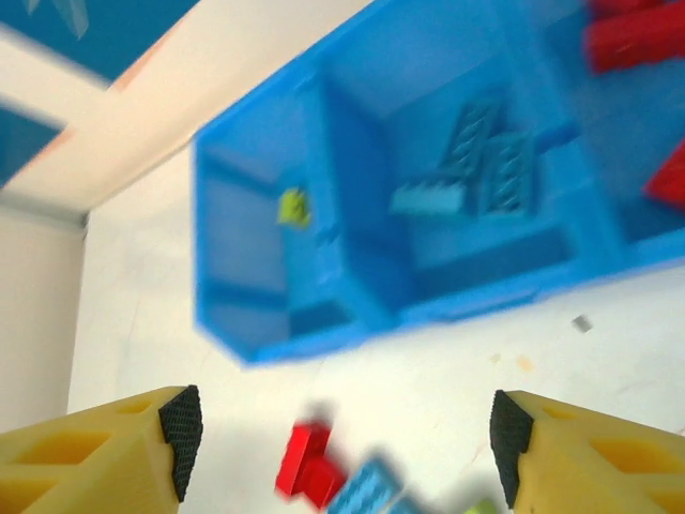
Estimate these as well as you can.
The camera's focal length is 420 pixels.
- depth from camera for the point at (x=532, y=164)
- Approximately 32.0 cm
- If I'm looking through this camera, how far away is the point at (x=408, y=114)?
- Approximately 40.9 cm
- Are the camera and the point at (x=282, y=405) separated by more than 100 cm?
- No
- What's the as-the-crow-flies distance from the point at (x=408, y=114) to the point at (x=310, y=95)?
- Approximately 11.5 cm
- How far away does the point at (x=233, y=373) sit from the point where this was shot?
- Approximately 48.2 cm
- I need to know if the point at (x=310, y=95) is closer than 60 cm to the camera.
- Yes
